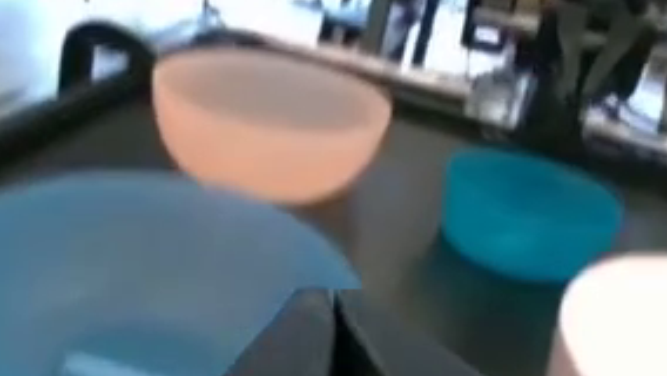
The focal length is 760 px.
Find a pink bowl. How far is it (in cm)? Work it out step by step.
Location: (308, 142)
Opposite edges: (153, 93), (372, 155)
Size in the image = √((372 - 153)² + (155 - 93)²) = 228 px
Actual size ≈ 14.9 cm
Distance = focal length · actual size / size in the image = 760 · 14.9 / 228 = 49.7 cm
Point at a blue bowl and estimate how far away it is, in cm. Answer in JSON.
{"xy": [109, 278], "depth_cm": 37.3}
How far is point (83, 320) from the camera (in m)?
0.363
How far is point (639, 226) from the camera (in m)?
0.591
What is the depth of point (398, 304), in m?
0.433
